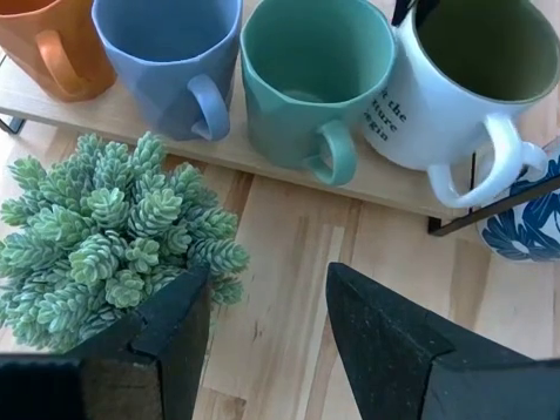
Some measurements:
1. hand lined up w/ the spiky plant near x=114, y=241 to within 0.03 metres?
no
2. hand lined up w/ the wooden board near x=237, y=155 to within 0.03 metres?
yes
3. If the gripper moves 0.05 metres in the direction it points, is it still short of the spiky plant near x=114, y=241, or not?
yes
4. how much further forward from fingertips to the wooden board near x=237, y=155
0.199 metres
